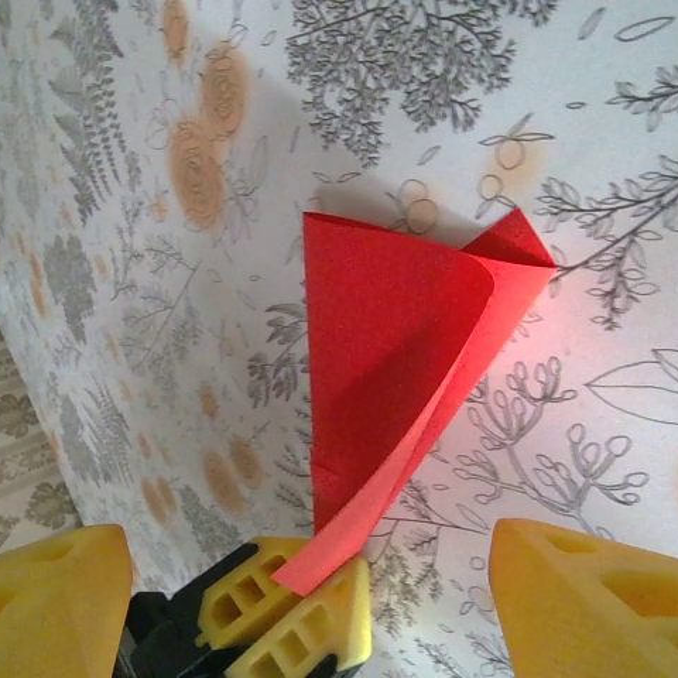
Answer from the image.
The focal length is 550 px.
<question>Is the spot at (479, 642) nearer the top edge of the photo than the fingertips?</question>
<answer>nope</answer>
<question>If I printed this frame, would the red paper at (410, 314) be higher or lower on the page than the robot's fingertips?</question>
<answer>higher</answer>
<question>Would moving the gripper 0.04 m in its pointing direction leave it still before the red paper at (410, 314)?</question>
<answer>yep</answer>
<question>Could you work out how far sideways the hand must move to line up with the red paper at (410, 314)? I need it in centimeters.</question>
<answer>right: 3.0 cm</answer>
